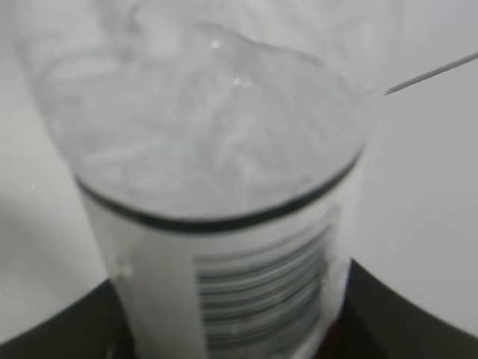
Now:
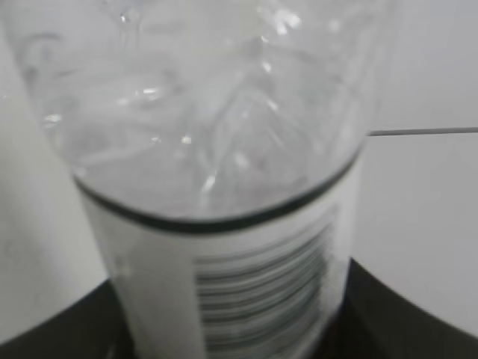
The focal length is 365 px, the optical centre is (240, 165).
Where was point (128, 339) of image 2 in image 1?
on the gripper
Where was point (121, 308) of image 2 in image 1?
on the gripper
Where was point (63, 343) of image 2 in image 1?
on the gripper
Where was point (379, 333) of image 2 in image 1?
on the gripper
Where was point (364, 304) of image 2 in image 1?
on the gripper
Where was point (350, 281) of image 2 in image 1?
on the gripper
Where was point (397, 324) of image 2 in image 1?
on the gripper
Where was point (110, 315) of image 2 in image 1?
on the gripper
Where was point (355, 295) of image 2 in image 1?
on the gripper
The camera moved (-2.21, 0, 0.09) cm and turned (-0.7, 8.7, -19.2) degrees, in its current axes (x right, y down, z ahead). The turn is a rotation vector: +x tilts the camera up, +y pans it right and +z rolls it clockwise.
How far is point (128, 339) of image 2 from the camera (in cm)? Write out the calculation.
Match in image 1: it moves with the camera, so can't triangulate
Estimated depth ≈ 6.5 cm
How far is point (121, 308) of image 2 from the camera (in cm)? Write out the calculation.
Match in image 1: it moves with the camera, so can't triangulate
Estimated depth ≈ 7.2 cm
